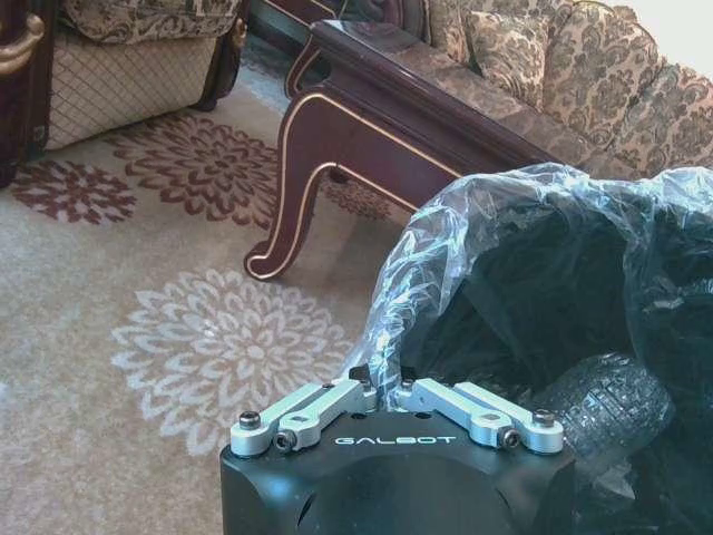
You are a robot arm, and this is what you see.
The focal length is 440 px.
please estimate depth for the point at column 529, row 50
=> ~1992 mm
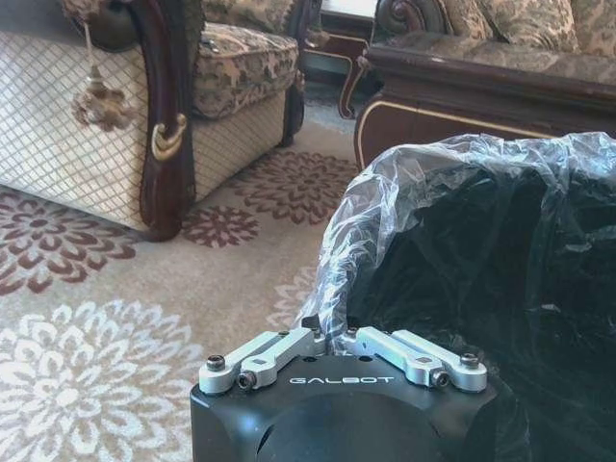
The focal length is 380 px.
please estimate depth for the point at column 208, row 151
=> ~1045 mm
